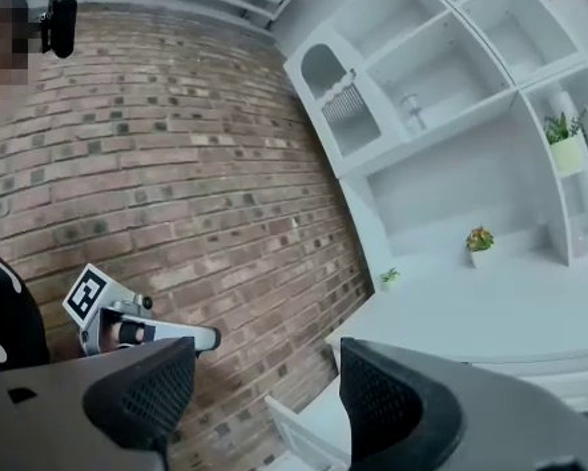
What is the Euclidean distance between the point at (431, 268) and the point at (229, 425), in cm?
97.2
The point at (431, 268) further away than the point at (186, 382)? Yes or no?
yes
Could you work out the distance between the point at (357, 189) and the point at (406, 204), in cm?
25.9
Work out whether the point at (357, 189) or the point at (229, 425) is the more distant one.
point at (357, 189)
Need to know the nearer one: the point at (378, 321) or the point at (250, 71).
point at (378, 321)
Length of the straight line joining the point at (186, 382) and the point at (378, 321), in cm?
64.5
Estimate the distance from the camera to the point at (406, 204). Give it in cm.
92.1
